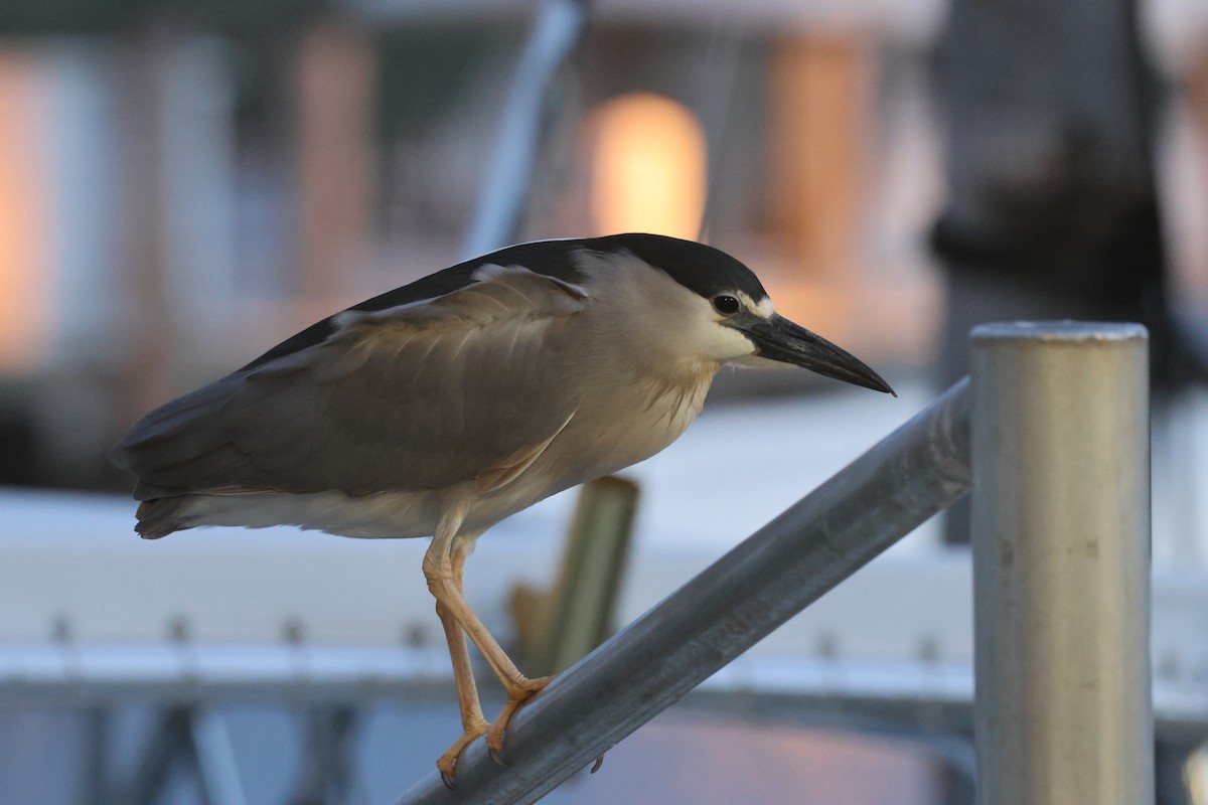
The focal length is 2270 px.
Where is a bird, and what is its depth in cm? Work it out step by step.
Position in the image: (466, 408)
Edge pixels: (140, 516), (774, 312)
Apparent size = √((774 - 140)² + (516 - 312)²) = 666 px
Physical size ≈ 40.0 cm
Depth = focal length × physical size / apparent size = 2270 × 40.0 / 666 = 136.3 cm
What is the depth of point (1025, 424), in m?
1.077
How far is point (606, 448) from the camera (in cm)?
135.7
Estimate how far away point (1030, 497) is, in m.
1.076
